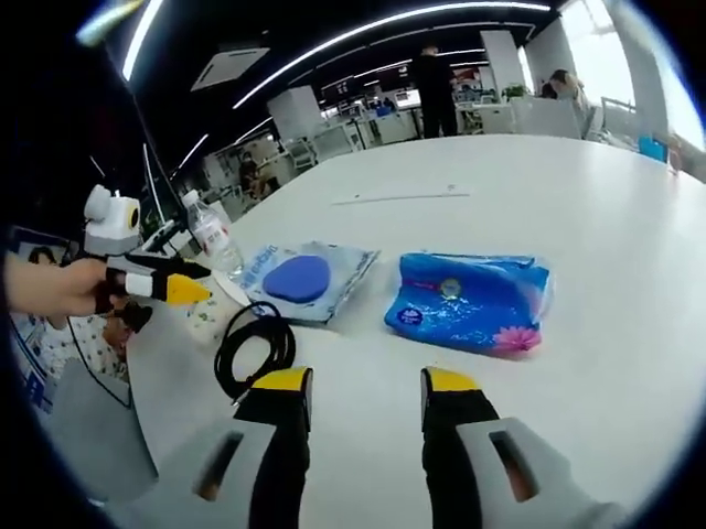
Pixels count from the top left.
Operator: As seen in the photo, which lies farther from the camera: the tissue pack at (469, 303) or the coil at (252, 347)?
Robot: The coil
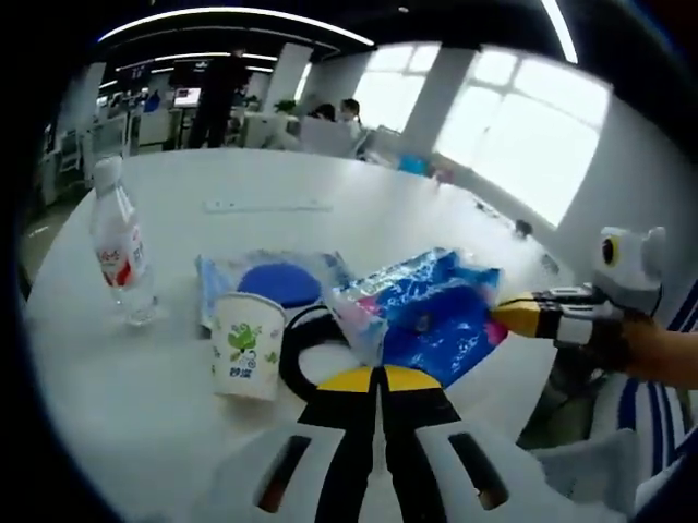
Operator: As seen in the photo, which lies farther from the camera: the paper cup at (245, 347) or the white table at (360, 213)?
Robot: The white table
